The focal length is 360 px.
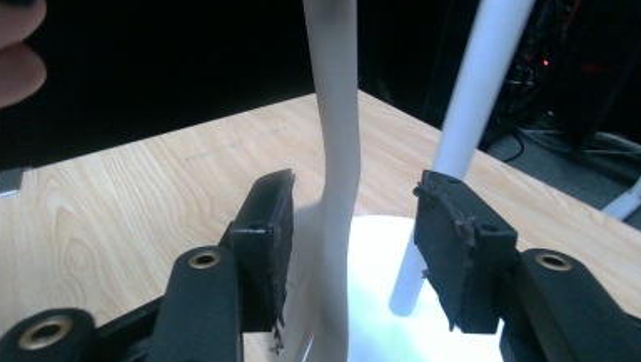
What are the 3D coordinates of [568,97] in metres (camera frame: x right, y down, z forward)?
(1.191, -0.401, 1.736)

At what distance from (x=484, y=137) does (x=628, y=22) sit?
62.5cm

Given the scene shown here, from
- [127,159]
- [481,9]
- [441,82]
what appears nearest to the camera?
[481,9]

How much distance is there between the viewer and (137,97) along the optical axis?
1.926 feet

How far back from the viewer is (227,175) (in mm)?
433

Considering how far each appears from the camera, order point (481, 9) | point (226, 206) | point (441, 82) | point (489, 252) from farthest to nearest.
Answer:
point (441, 82) > point (226, 206) > point (481, 9) > point (489, 252)

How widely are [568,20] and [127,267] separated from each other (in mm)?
2130

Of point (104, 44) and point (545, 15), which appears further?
point (545, 15)

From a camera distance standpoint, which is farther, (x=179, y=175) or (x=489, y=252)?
(x=179, y=175)

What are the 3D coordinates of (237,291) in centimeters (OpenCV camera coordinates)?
(-1.4, 1.9, 6.3)

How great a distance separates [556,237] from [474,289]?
362 mm

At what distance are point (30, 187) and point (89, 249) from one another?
0.467 ft

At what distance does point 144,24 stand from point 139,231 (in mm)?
367

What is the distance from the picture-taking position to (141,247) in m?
0.338

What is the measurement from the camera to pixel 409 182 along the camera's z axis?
1.431 feet

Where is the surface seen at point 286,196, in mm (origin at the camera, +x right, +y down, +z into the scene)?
(-8, 4, 90)

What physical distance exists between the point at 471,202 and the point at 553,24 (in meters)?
2.104

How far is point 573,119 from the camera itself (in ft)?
5.321

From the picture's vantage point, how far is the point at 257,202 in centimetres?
8.4

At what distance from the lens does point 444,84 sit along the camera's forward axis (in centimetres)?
145.9

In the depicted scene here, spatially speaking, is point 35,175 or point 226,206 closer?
point 226,206

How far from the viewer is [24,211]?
37.3 centimetres

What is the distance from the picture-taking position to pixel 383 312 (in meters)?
0.279
